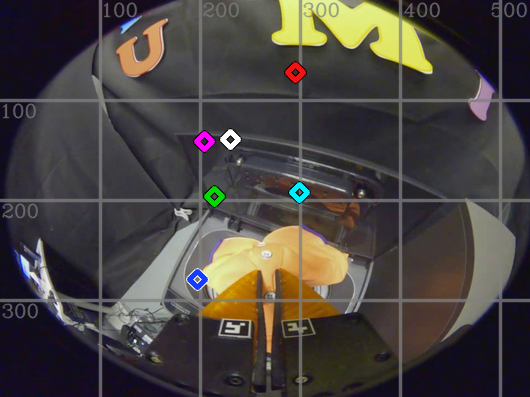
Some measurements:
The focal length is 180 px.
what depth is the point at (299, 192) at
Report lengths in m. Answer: The point at (299, 192) sits about 0.221 meters away.
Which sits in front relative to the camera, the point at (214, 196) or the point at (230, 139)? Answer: the point at (230, 139)
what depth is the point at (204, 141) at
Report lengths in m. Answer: I'd estimate 0.218 meters.
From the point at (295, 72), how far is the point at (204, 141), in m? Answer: Estimated: 0.322 meters.
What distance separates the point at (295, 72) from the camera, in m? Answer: Maybe 0.319 meters.
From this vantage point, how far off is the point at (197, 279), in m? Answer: That's 0.323 meters.
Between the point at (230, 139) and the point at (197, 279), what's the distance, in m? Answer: I get 0.321 meters.
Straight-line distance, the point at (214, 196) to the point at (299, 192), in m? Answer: The distance is about 0.179 meters.
